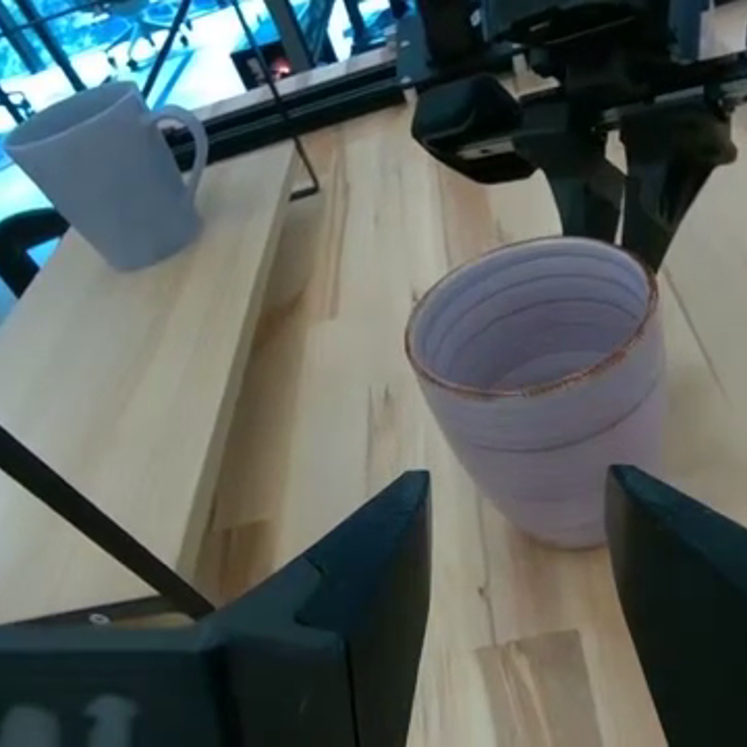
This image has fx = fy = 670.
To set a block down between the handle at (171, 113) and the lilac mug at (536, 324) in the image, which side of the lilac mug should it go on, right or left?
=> Left.
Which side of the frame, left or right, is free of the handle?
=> Right.
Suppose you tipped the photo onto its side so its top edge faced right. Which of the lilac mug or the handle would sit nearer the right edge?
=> The handle.
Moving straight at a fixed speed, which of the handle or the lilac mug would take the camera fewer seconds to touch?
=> The lilac mug.
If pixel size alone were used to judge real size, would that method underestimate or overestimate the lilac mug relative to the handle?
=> Overestimate.
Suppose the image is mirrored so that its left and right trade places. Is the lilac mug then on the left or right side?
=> Left.
